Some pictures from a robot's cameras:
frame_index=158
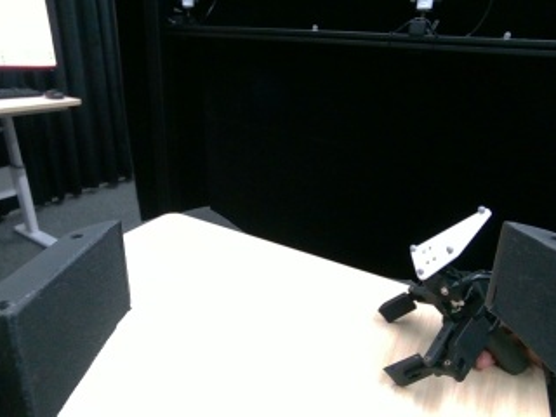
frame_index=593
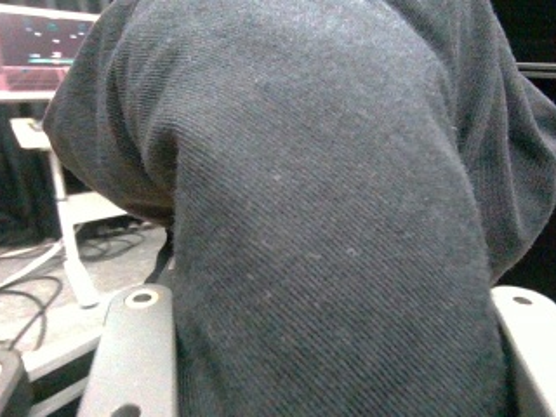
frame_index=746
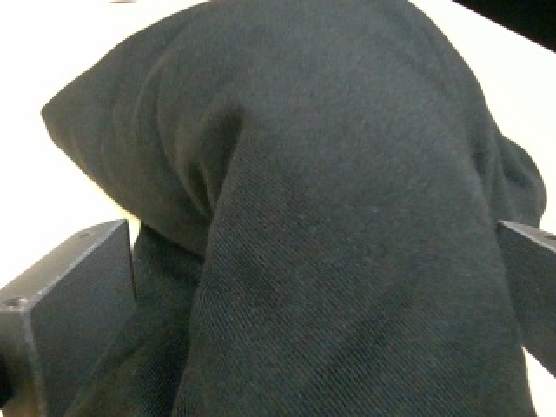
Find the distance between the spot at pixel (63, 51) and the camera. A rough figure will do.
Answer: 0.2 m.
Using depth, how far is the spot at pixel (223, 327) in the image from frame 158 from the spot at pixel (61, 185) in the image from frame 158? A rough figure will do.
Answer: 2.4 m.
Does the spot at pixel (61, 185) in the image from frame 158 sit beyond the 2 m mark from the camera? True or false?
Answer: True.
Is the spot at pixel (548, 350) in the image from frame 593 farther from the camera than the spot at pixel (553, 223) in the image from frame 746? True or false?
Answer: False.
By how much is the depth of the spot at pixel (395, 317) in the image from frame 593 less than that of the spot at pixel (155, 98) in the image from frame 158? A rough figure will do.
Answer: 1.6 m.
